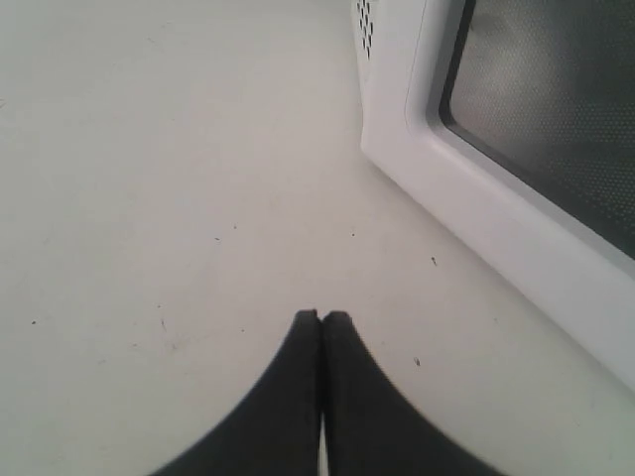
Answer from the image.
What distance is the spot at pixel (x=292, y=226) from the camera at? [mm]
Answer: about 327mm
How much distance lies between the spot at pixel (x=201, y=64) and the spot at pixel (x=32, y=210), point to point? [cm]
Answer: about 24.1cm
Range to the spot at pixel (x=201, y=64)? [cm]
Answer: about 50.0cm
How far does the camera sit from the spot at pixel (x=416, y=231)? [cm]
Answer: about 33.1cm
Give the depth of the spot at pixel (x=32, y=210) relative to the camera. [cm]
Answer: about 32.5cm
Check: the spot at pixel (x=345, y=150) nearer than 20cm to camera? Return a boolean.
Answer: false
